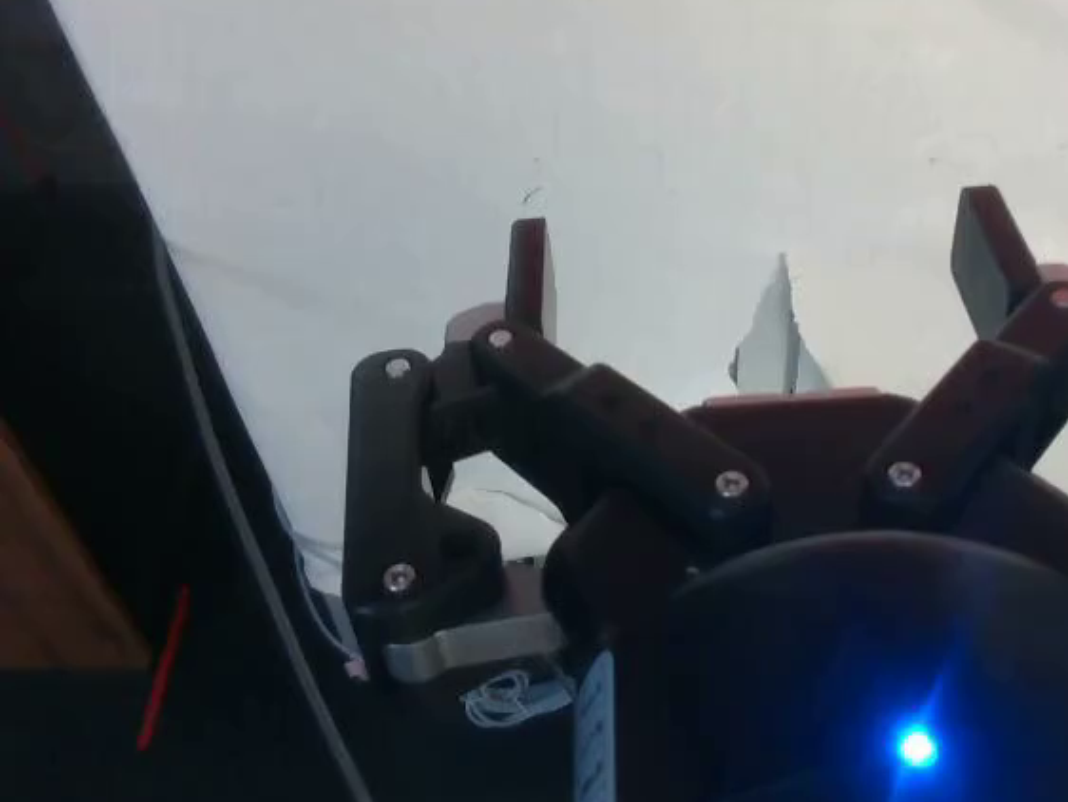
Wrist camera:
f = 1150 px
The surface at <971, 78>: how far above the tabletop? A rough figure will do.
0 inches
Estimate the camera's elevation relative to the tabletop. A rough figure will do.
21 inches
